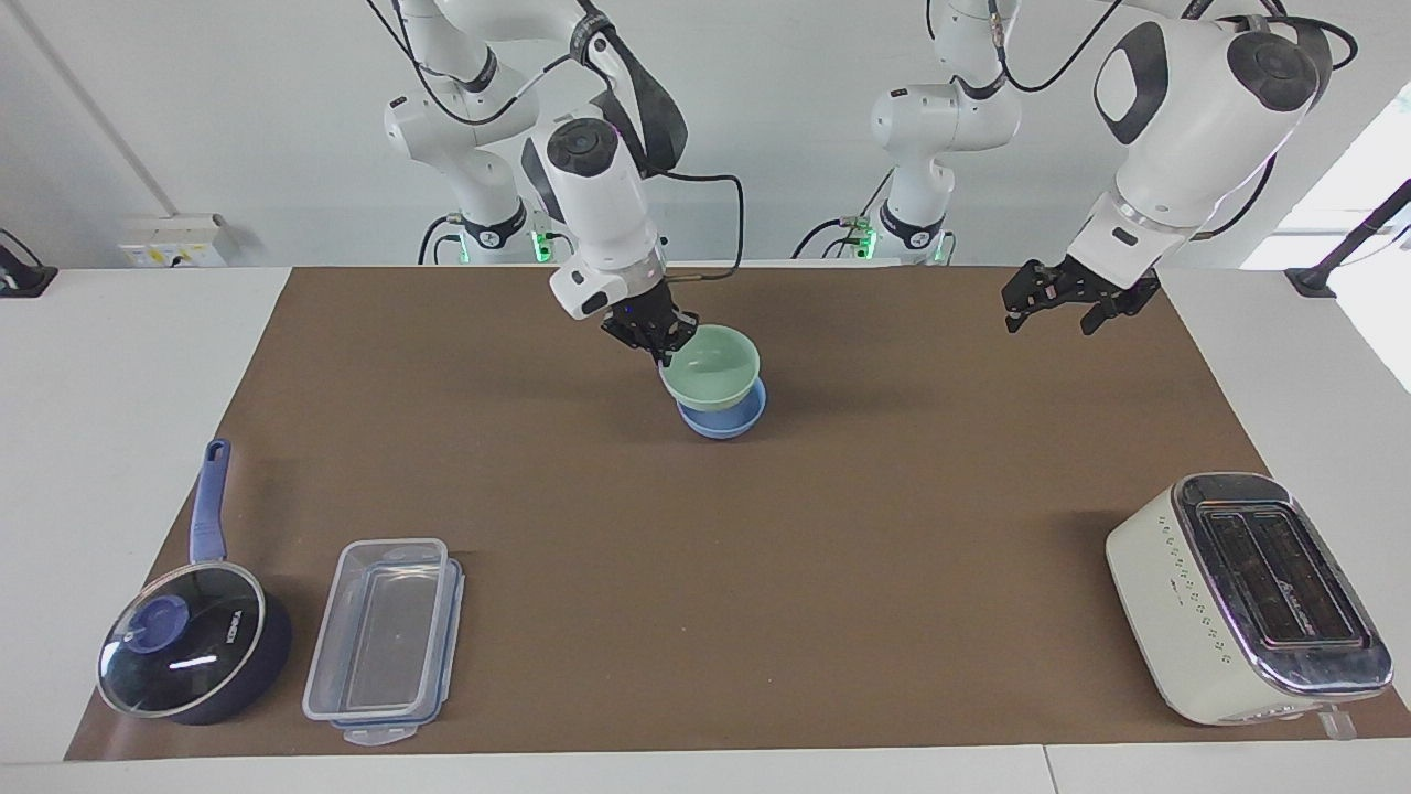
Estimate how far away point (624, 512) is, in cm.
95.9
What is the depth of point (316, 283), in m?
1.207
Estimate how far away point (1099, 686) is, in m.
0.835
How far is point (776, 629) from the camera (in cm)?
86.9
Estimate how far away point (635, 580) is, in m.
0.901
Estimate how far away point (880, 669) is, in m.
0.842
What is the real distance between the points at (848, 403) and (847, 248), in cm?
49.8
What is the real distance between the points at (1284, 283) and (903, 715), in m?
1.134
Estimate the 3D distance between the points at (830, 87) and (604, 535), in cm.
124.5
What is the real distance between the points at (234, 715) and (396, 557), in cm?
23.7
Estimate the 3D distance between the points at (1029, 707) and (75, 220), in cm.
248.5
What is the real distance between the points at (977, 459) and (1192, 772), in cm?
44.1
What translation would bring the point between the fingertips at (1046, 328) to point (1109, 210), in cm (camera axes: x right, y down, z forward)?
-3.5, -8.8, -18.3
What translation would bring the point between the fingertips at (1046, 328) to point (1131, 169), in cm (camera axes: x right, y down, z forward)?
-2.5, -12.0, -19.7
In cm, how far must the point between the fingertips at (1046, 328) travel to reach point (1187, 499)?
25.9
